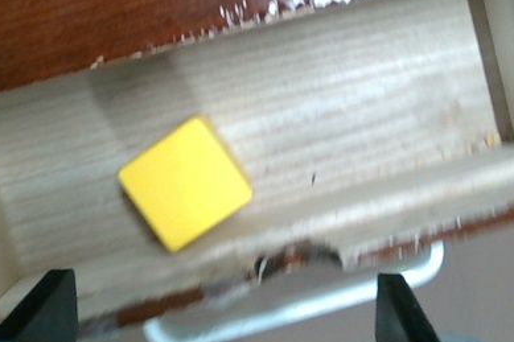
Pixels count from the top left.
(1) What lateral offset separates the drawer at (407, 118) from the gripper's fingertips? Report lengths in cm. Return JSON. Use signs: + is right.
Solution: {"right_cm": 10}
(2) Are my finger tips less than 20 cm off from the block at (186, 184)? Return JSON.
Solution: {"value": true}
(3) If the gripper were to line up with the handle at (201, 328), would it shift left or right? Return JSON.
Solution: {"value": "left"}
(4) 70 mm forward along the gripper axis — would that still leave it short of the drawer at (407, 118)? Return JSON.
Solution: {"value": true}
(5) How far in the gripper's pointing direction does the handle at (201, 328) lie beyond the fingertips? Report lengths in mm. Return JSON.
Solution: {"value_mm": 99}
